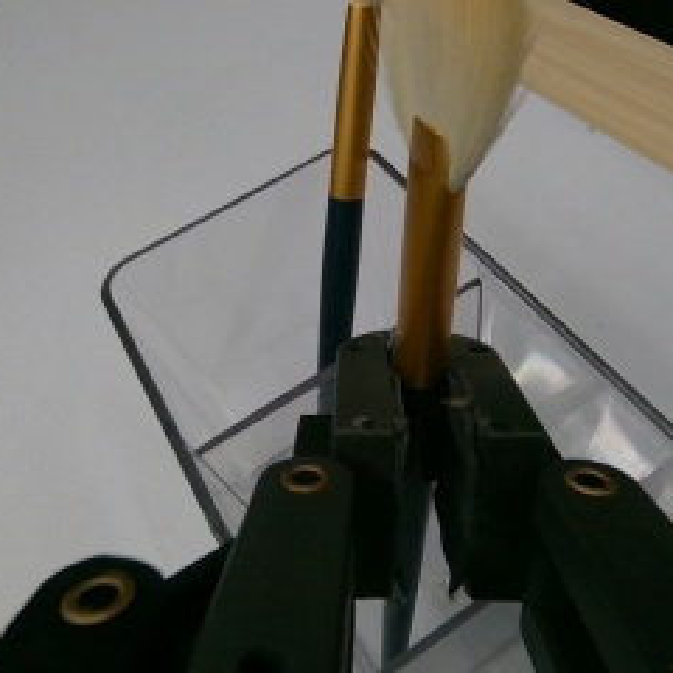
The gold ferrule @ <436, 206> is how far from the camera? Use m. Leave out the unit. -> 0.084
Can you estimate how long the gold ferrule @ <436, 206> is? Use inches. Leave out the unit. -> 1.4
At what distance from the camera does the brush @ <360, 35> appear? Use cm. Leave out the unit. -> 8.9
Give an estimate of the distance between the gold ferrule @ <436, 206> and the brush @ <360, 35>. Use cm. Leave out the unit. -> 2.9
